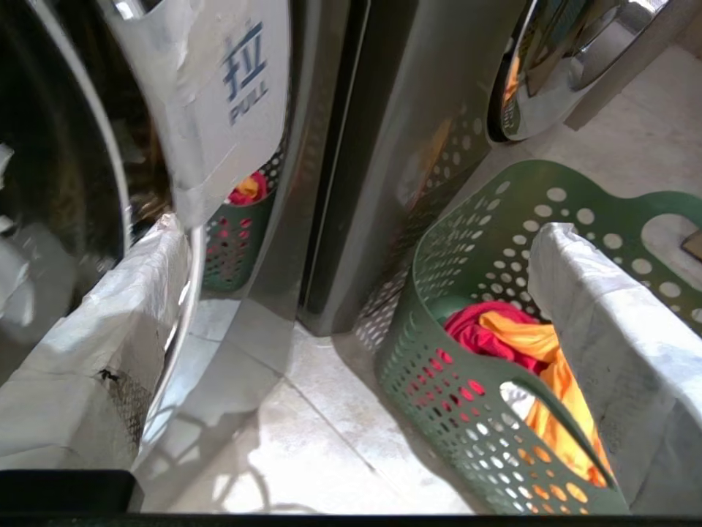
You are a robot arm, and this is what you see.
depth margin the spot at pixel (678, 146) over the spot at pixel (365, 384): 42.2 centimetres
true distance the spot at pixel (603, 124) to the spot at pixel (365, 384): 87.2 centimetres
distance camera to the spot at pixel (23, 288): 15.9 centimetres
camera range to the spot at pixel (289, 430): 65.6 centimetres
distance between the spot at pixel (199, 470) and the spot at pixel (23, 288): 50.1 centimetres
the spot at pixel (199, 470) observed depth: 58.5 centimetres
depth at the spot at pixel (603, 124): 114.5 centimetres
